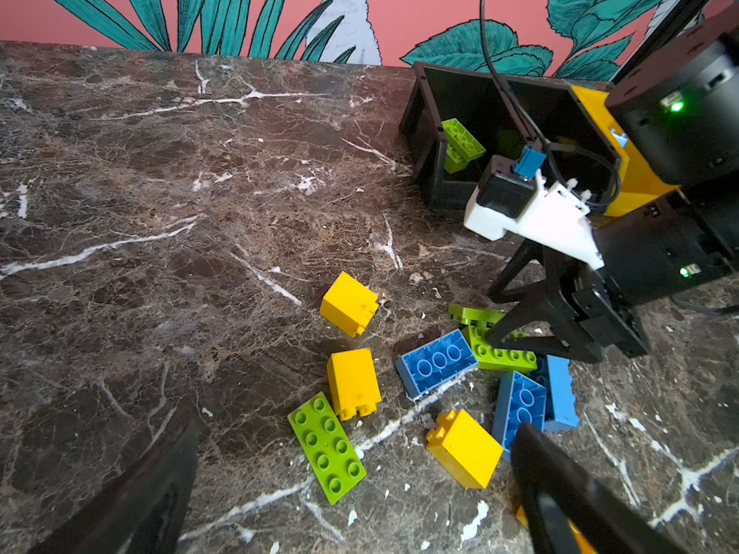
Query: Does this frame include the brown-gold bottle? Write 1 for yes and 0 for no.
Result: 0
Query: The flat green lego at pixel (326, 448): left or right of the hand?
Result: left
